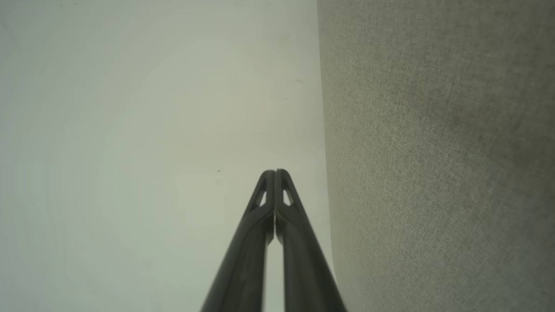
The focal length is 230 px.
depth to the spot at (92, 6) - 38 cm
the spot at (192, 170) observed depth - 56 cm
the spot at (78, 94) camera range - 44 cm
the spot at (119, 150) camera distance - 51 cm
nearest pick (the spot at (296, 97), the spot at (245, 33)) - the spot at (245, 33)
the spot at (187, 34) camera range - 40 cm
